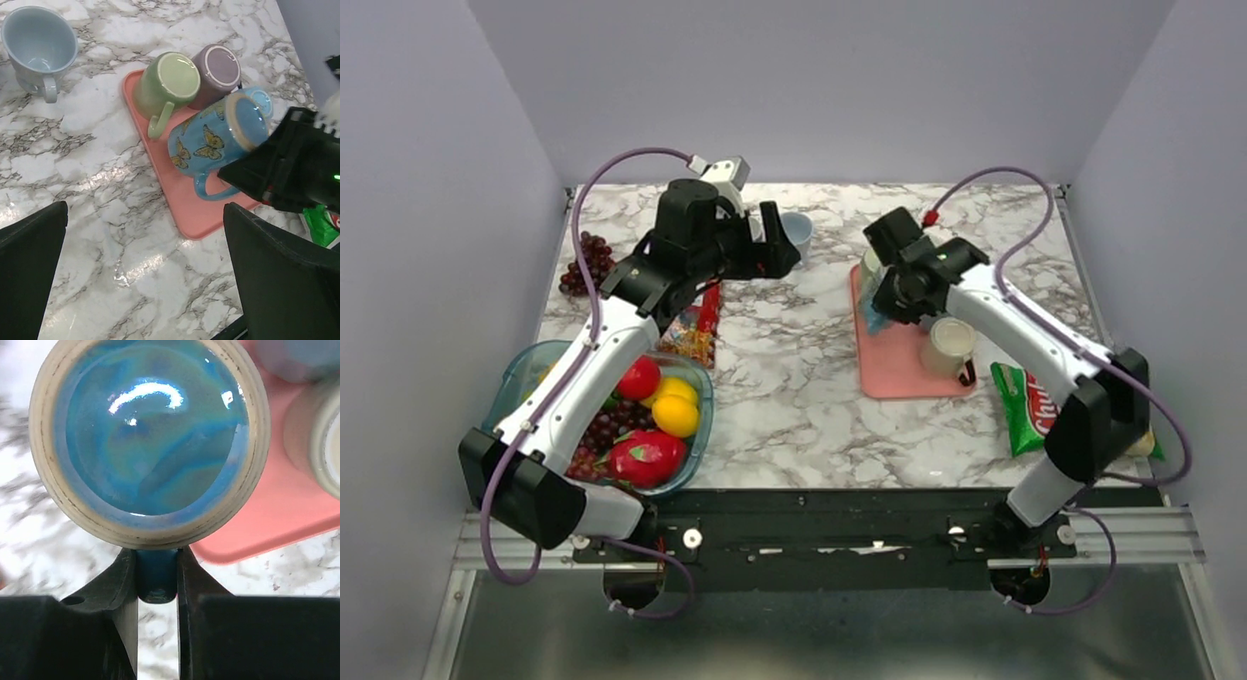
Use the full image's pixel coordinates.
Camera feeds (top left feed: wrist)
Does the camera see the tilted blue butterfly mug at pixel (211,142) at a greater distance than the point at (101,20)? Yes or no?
no
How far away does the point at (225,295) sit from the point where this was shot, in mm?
Somewhere near 487 millimeters.
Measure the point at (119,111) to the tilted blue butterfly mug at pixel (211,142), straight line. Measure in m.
Estimated: 0.188 meters.
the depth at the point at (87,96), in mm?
It's 437 millimeters away.
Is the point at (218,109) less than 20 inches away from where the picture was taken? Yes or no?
yes
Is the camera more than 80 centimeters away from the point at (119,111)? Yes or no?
no
